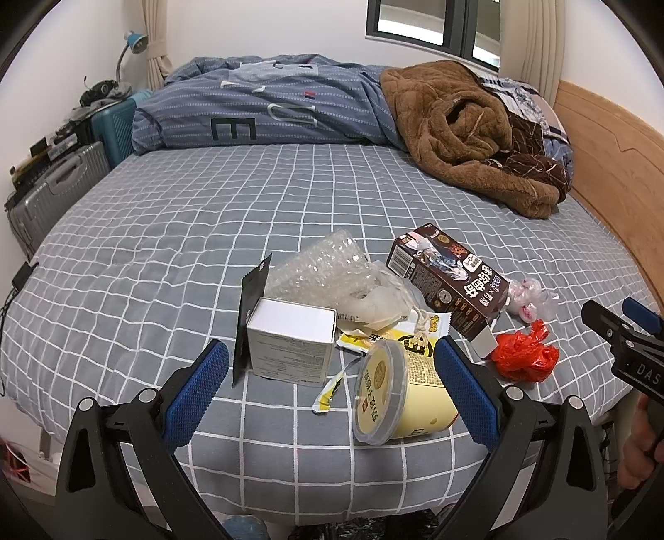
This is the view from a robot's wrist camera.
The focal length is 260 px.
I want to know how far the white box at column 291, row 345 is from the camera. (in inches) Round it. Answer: 8 in
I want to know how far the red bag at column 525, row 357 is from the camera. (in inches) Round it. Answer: 8 in
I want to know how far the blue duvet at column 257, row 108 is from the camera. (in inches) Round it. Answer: 26 in
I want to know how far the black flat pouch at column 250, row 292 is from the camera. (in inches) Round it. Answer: 7 in
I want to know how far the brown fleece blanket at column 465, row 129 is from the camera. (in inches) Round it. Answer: 23 in
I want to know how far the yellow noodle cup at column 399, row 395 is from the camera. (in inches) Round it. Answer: 6 in
